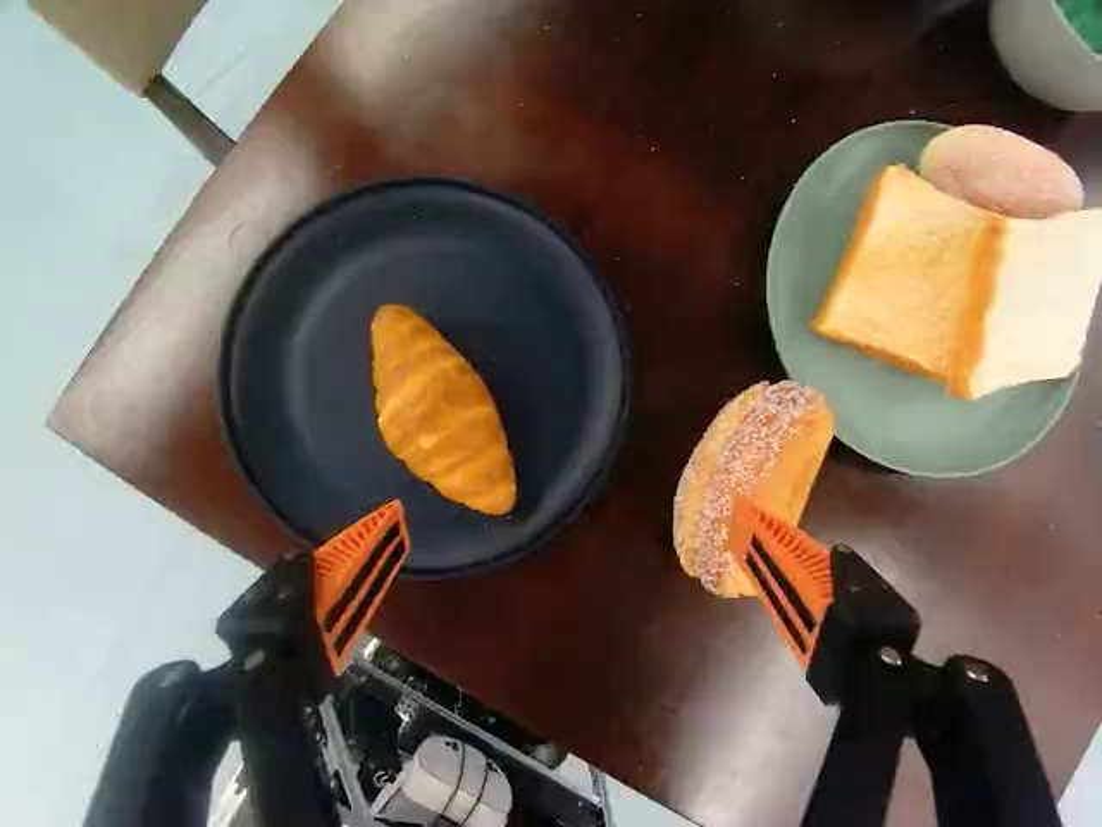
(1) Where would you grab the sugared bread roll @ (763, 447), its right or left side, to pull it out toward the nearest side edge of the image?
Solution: right
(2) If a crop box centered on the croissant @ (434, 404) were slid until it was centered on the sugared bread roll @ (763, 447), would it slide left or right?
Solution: right
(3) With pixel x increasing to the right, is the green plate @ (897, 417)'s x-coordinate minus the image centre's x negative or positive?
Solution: positive
